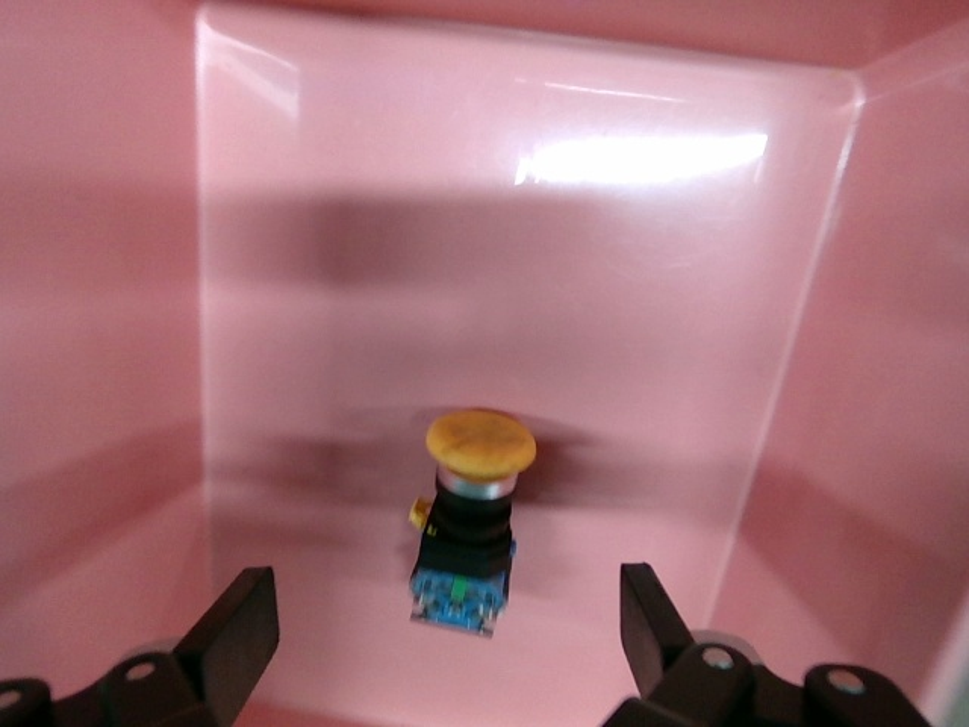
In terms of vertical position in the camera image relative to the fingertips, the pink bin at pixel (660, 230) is further up.
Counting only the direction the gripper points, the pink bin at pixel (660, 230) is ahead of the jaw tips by 43 millimeters.
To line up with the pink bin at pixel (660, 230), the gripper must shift right.
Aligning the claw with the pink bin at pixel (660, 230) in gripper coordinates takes 69 millimeters to the right and 101 millimeters up.
